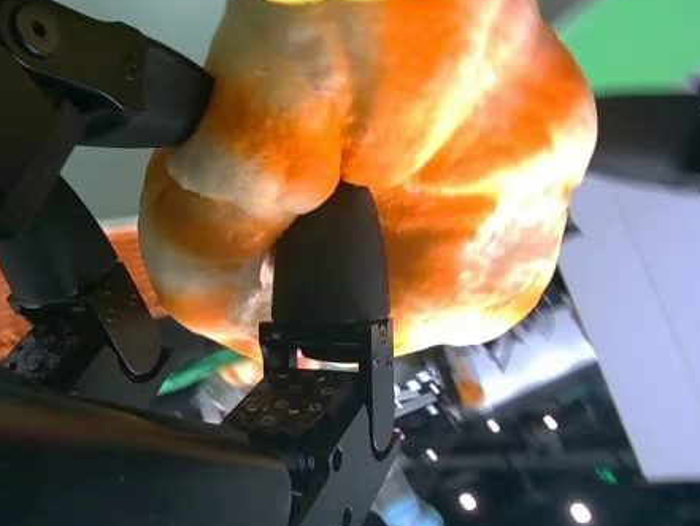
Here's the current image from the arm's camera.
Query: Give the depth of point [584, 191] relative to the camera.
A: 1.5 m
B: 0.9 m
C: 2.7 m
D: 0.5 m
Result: C
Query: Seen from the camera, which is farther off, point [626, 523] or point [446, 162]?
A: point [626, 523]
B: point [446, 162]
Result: A
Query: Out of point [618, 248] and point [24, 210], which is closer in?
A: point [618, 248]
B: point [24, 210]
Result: B
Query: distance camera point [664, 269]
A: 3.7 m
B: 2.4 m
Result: B
